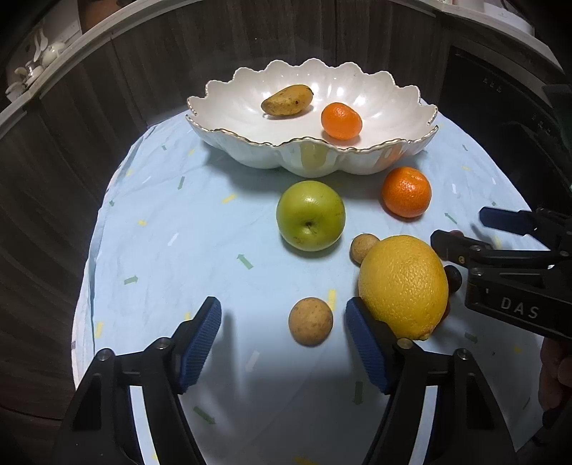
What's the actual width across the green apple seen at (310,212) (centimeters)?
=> 4.4cm or so.
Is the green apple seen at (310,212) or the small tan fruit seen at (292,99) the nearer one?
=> The closer one is the green apple.
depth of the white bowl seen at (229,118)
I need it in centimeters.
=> Depth: 24.3cm.
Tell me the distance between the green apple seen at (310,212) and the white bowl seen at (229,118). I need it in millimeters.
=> They're about 199mm apart.
